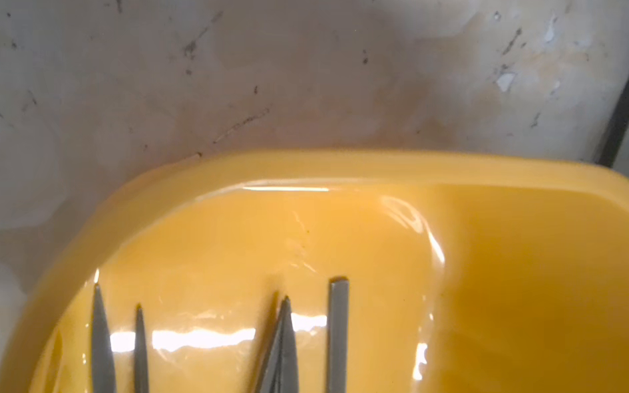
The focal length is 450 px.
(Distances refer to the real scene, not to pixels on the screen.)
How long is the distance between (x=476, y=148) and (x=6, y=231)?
0.552ft

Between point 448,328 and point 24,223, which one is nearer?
point 24,223

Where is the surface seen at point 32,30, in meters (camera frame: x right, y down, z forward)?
(-0.078, -0.044, 0.110)

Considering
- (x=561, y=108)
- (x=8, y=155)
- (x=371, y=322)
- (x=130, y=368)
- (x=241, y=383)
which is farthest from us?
(x=561, y=108)

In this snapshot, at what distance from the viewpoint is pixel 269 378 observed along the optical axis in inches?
6.44

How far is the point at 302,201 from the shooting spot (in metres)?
0.157

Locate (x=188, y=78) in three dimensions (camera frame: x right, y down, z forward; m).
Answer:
(-0.039, -0.034, 0.133)

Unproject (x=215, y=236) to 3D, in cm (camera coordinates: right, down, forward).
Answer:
(-3.4, 1.3, 14.5)

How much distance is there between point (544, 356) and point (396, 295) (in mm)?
47

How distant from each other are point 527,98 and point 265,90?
0.351 ft

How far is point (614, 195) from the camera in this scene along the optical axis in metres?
0.128

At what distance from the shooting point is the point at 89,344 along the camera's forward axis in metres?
0.131

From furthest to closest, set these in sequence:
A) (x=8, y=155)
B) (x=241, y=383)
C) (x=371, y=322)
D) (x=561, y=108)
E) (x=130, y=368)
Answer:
(x=561, y=108), (x=371, y=322), (x=241, y=383), (x=130, y=368), (x=8, y=155)

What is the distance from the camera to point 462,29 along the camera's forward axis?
174mm

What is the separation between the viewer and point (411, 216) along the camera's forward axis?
0.178 m

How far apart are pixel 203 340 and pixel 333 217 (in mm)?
61

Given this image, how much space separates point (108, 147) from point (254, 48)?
0.054 meters

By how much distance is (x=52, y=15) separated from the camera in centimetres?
11.2

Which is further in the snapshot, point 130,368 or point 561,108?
point 561,108

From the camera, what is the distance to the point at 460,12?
0.172 meters

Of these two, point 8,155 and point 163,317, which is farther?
point 163,317

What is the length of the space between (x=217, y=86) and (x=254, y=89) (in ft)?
0.040

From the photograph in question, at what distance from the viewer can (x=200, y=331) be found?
149 mm
